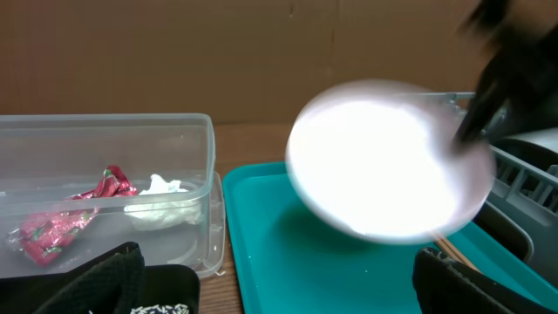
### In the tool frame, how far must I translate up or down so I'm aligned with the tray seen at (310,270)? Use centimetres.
Down: 16.6 centimetres

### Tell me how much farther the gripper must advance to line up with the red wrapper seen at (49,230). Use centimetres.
About 14.2 centimetres

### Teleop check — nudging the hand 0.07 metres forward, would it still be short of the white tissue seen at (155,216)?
Yes

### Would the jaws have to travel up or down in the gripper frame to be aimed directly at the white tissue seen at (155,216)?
Down

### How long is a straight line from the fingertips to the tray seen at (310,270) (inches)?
About 8.8 inches

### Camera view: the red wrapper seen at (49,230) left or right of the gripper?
Left

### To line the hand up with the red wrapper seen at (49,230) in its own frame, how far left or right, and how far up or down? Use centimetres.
Left: 22.4 centimetres, then down: 11.1 centimetres

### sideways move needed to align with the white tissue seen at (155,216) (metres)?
Left: 0.112 metres

